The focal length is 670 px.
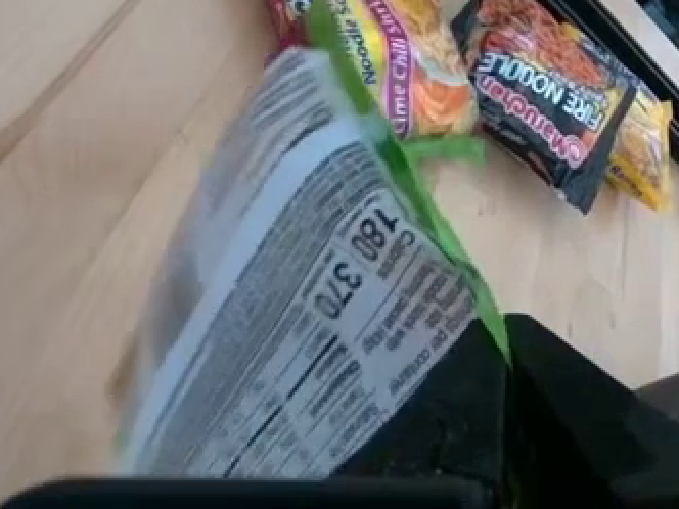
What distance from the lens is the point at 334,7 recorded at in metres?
0.346

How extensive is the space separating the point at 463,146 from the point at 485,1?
0.127 meters

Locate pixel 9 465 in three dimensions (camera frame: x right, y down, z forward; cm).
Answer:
(-10.6, 6.9, 23.4)

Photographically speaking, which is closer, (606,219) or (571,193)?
(571,193)

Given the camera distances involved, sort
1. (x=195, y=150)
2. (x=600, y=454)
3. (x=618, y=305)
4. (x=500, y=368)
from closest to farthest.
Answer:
(x=600, y=454) → (x=500, y=368) → (x=195, y=150) → (x=618, y=305)

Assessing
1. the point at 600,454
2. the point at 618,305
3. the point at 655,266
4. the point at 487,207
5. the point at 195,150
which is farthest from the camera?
the point at 655,266

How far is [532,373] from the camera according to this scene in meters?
0.081

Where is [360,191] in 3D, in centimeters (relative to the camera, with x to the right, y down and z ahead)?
(0.4, -1.0, 11.0)

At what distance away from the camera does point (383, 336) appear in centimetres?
10.3

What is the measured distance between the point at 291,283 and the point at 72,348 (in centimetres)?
16.9

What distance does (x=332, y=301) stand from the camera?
11.0 cm

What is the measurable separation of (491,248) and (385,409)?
31.8 cm

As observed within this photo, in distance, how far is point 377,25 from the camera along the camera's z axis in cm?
35.4

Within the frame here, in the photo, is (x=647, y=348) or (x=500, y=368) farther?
(x=647, y=348)

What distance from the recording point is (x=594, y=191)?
0.437m

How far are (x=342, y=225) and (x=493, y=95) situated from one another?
1.094 feet

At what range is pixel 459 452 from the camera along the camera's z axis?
0.062 meters

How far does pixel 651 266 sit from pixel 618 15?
0.278 metres

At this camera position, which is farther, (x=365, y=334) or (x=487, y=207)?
(x=487, y=207)

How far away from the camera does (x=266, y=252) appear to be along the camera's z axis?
0.389 ft

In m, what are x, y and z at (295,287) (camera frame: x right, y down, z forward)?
(-0.007, 0.005, 0.114)

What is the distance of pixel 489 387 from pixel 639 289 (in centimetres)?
46.7

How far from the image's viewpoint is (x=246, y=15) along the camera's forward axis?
35.5cm
